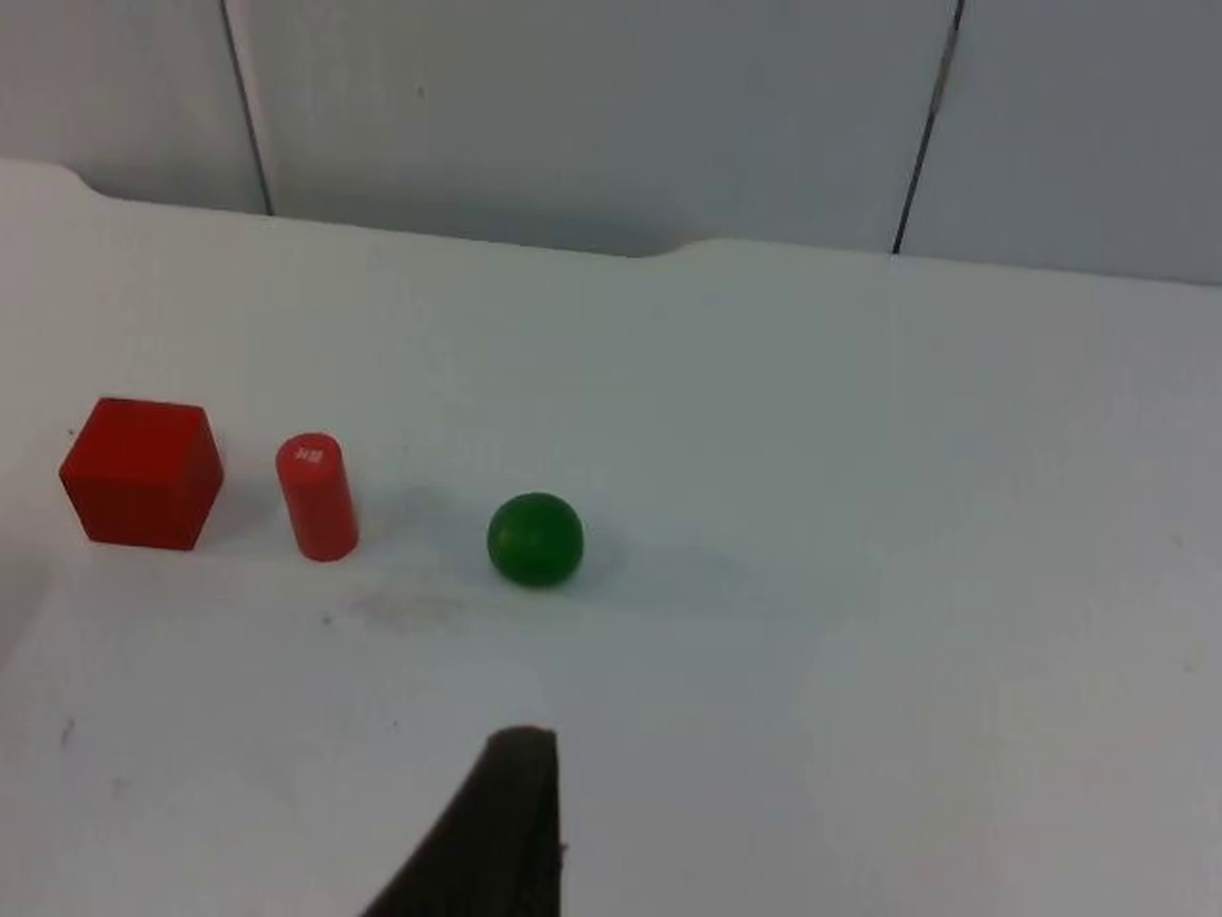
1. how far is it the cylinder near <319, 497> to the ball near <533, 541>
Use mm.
It comes to 97 mm.
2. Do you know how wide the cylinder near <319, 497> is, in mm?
28 mm, roughly.
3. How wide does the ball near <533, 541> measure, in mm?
Looks like 44 mm.
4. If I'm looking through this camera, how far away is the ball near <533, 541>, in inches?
I'd say 20.6 in.
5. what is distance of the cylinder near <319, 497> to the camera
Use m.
0.519 m.
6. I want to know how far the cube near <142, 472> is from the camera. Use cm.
About 52.1 cm from the camera.
